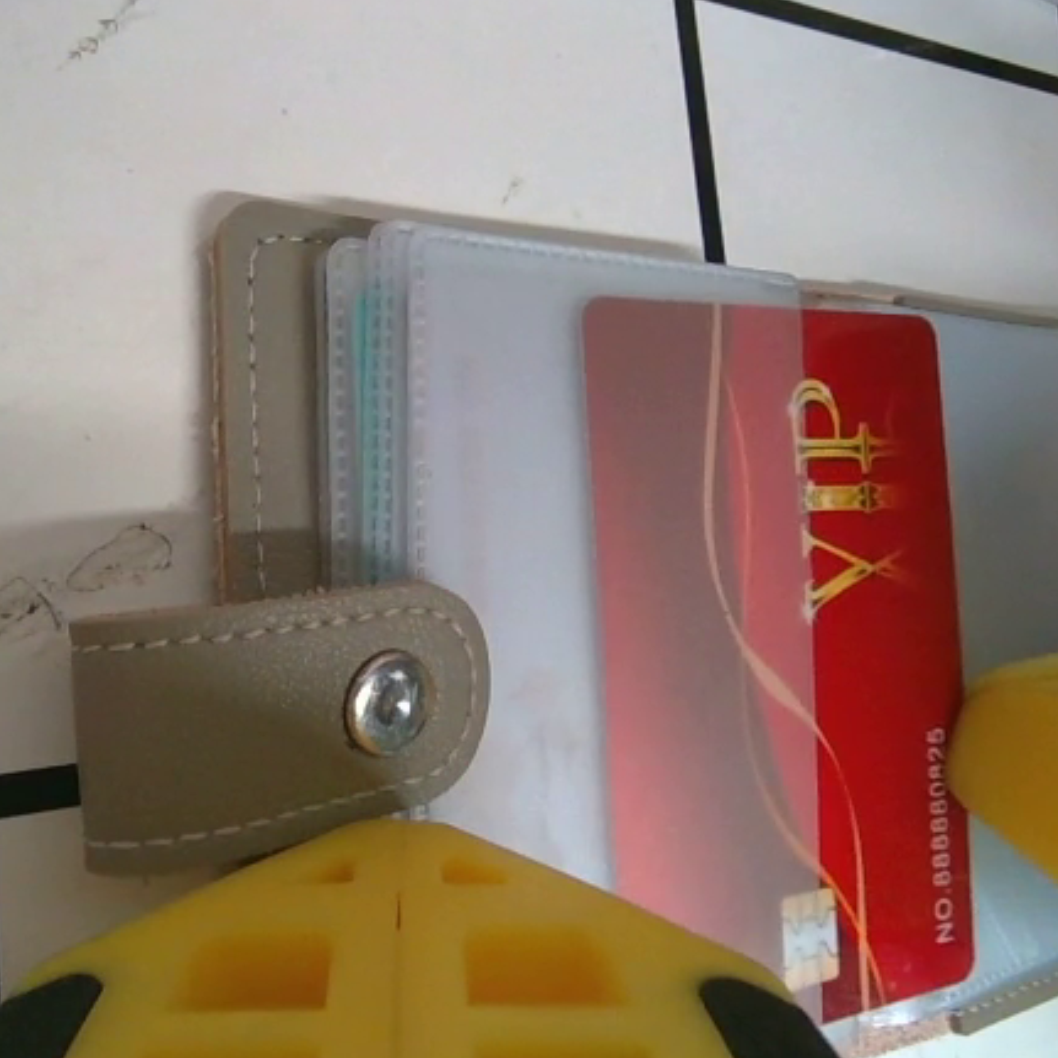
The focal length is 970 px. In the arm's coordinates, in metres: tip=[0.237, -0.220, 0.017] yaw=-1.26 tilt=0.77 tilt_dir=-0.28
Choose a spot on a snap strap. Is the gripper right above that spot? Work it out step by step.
Snap strap: at (271, 718)
Going straight down, the gripper lands at: (356, 853)
Offset right in the image: about -0.016 m
Offset up in the image: about 0.016 m
Image right, in the arm's axes = (cos(yaw), sin(yaw)) = (cos(-1.26), sin(-1.26)) = (0.306, -0.952)
Image up, in the arm's axes = (-sin(yaw), cos(yaw)) = (0.952, 0.306)
Move = offset right * image right + offset up * image up = -0.016 * (0.306, -0.952) + 0.016 * (0.952, 0.306) = (0.010, 0.020) m
Target = tip + move = (0.237, -0.220) + (0.010, 0.020) = (0.247, -0.200) m
Distance to move = sqrt(0.010^2 + 0.020^2) = 0.022 m
Lined up (within 0.02 m)? 0.022 >= 0.02, so no
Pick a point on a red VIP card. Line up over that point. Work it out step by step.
Red VIP card: at (808, 634)
Going straight down, the gripper lands at: (356, 853)
Offset right in the image: about 0.053 m
Offset up in the image: about 0.023 m
Image right, in the arm's axes = (cos(yaw), sin(yaw)) = (cos(-1.26), sin(-1.26)) = (0.306, -0.952)
Image up, in the arm's axes = (-sin(yaw), cos(yaw)) = (0.952, 0.306)
Move = offset right * image right + offset up * image up = 0.053 * (0.306, -0.952) + 0.023 * (0.952, 0.306) = (0.038, -0.043) m
Target = tip + move = (0.237, -0.220) + (0.038, -0.043) = (0.275, -0.263) m
Distance to move = sqrt(0.038^2 + (-0.043)^2) = 0.057 m
Lined up before the move (within 0.02 m)? 0.057 >= 0.02, so no
